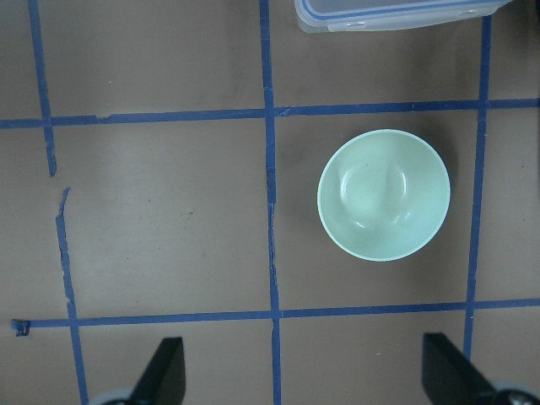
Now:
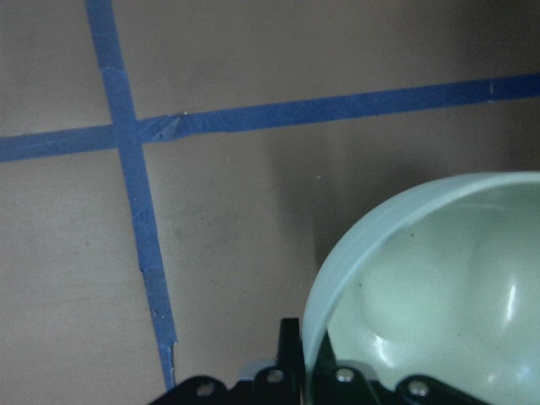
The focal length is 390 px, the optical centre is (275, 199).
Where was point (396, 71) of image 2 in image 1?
[374, 96]
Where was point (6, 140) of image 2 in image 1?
[224, 111]
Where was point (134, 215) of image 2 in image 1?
[267, 145]
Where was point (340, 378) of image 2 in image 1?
on the gripper
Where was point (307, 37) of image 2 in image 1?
[341, 81]
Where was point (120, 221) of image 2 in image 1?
[261, 147]
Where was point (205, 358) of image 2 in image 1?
[286, 212]
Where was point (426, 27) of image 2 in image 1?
[387, 80]
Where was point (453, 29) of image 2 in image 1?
[398, 81]
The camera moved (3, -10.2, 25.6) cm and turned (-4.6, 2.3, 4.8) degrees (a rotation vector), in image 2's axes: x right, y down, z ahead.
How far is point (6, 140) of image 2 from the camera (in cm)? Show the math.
Same point in image 1: (224, 111)
Lens distortion: small
Corrected for the turn = (224, 111) rotated by (4.6, -2.3, -4.8) degrees = (198, 82)
Parallax in x = 198 - 6 = 192 px
Pixels from centre = 198 - 275 = -77 px
Depth = (focal length × move right - pixels from centre × move ahead) / parallax = (390 × 3 - (-77) × 25.6) / 192 = (1170 - (-1971.2)) / 192 = 3141.2 / 192 = 16.4 cm
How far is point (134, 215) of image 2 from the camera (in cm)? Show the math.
Same point in image 1: (267, 145)
Lens distortion: small
Corrected for the turn = (267, 145) rotated by (4.6, -2.3, -4.8) degrees = (245, 114)
Parallax in x = 245 - 134 = 111 px
Pixels from centre = 245 - 275 = -30 px
Depth = (focal length × move right - pixels from centre × move ahead) / parallax = (390 × 3 - (-30) × 25.6) / 111 = (1170 - (-768)) / 111 = 1938 / 111 = 17.5 cm
